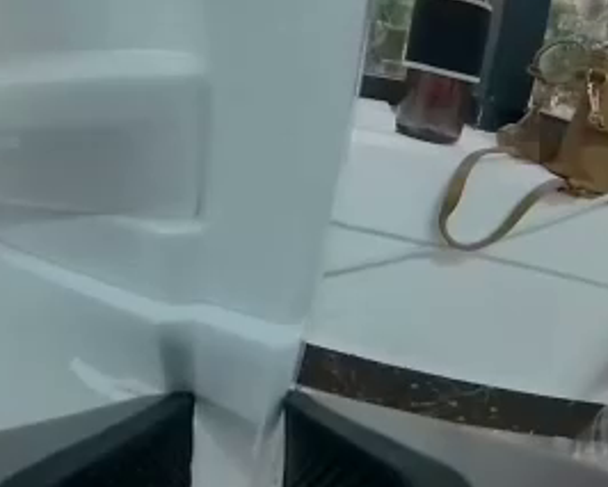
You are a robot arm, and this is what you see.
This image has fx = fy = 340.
Of the cabinet door at (236, 314) and point (330, 296), the more distant from the viewpoint is point (330, 296).
In the comparison between point (469, 190) and point (131, 410), the closer to the camera is point (131, 410).
Of point (213, 302) and point (245, 78), the one nearer the lens is point (245, 78).
Along the camera's viewing axis, point (138, 211) is 9 cm out.
The segment joining the cabinet door at (236, 314) and point (469, 190) has a length of 33 cm.
The range from the camera to point (120, 225) is 9 cm.
